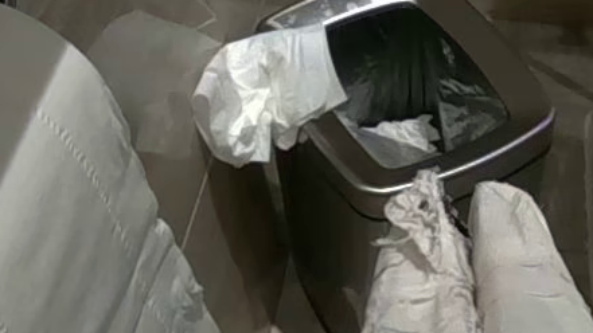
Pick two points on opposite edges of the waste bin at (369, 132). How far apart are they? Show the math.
Real span ≈ 22.1 cm
Opposite edges: (284, 206), (493, 27)
Apparent span = √((493 - 284)² + (206 - 27)²) = 275 px
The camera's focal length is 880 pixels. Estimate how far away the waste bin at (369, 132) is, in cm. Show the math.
Distance from the camera = focal length · real span / apparent span = 880 · 22.1 / 275 = 70.7 cm
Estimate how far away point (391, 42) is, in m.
0.762
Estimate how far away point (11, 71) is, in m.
0.216
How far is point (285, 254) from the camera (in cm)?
91.8
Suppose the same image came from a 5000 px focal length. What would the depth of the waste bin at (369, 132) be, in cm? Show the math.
Distance from the camera = focal length · real span / apparent span = 5000 · 22.1 / 275 = 401.8 cm
